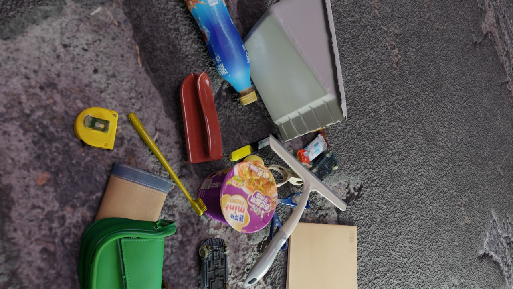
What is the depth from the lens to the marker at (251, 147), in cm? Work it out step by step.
Edges: (229, 159), (268, 140)
Actual span across the view ≈ 8.3 cm
Apparent span = √((268 − 229)² + (159 − 140)²) = 43 px
Focal length ≈ 370 px
Distance from the camera = focal length × actual span / apparent span = 370 × 8.3 / 43 = 71.4 cm
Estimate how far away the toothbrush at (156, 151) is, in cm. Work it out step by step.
Edges: (130, 113), (203, 213)
Actual span across the view ≈ 19.1 cm
Apparent span = √((203 − 130)² + (213 − 113)²) = 124 px
Distance from the camera = focal length × actual span / apparent span = 370 × 19.1 / 124 = 57.0 cm
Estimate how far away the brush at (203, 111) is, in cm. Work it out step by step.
Edges: (194, 73), (205, 162)
Actual span across the view ≈ 14.5 cm
Apparent span = √((205 − 194)² + (162 − 73)²) = 90 px
Distance from the camera = focal length × actual span / apparent span = 370 × 14.5 / 90 = 59.6 cm
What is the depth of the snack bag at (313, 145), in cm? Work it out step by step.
Edges: (297, 159), (325, 134)
Actual span across the view ≈ 7.9 cm
Apparent span = √((325 − 297)² + (159 − 134)²) = 38 px
Distance from the camera = focal length × actual span / apparent span = 370 × 7.9 / 38 = 76.9 cm
